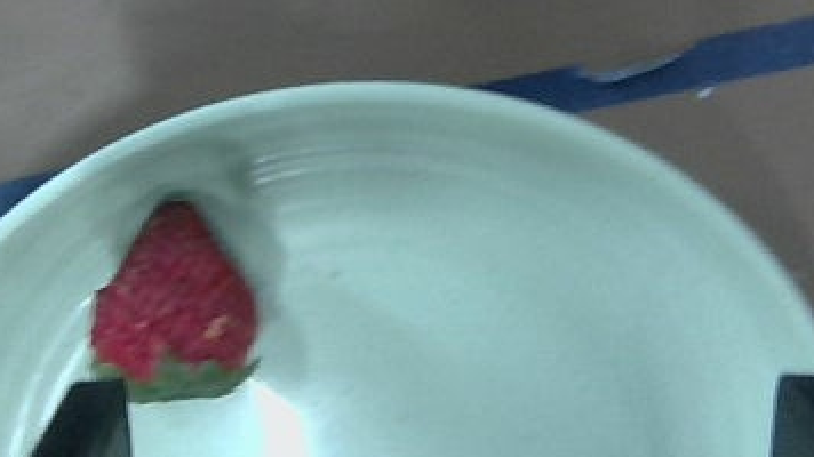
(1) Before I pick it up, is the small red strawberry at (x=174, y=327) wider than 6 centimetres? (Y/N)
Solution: N
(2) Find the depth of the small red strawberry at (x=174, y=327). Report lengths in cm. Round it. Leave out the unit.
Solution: 19
